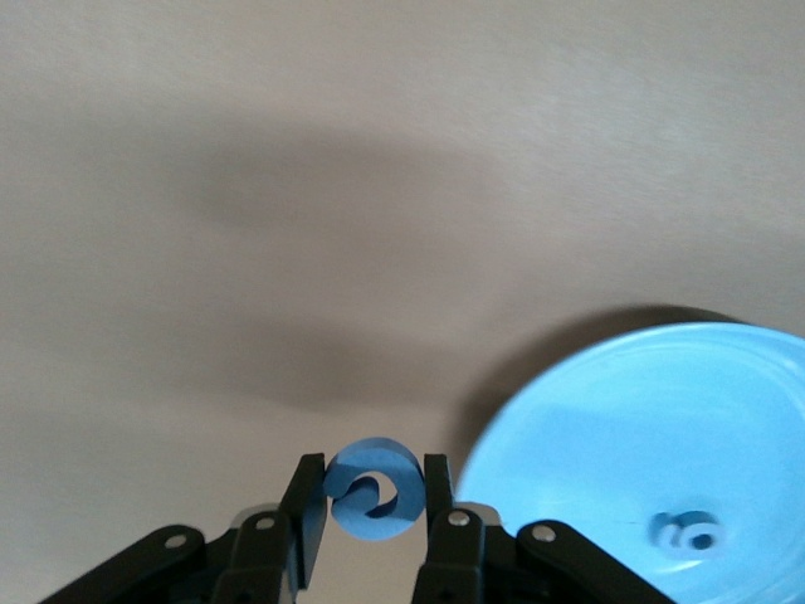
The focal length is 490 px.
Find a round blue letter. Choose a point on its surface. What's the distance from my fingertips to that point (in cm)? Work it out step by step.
Where the fingertips would meet: at (373, 481), depth ≈ 16.4 cm
Round blue letter: at (369, 491), depth ≈ 14.9 cm
Ahead = object depth - fingertip depth = 14.9 - 16.4 = -1.5 cm
Right of the fingertips ≈ 0.0 cm
Down from the fingertips ≈ -0.2 cm
Straight-line distance = √(ahead² + right² + down²) = √((-1.5)² + 0.0² + (-0.2)²) = 1.5 cm
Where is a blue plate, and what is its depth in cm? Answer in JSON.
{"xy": [654, 429], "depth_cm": 22.5}
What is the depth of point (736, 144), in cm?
19.2
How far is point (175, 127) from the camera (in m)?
0.202
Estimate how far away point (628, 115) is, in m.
0.191
